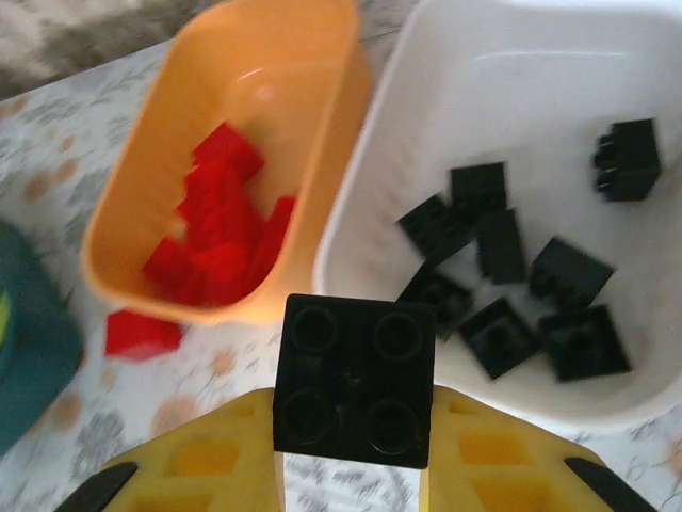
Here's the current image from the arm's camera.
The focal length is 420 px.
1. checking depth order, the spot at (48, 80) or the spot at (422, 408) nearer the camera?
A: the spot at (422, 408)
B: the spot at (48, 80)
A
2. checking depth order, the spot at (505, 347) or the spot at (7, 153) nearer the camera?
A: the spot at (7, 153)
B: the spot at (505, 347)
B
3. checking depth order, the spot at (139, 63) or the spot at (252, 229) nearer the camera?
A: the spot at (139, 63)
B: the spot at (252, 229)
B
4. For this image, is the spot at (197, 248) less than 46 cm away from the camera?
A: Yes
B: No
A
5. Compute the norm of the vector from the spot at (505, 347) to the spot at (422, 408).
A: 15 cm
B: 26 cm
A
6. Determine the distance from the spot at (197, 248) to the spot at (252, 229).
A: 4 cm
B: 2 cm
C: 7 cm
A
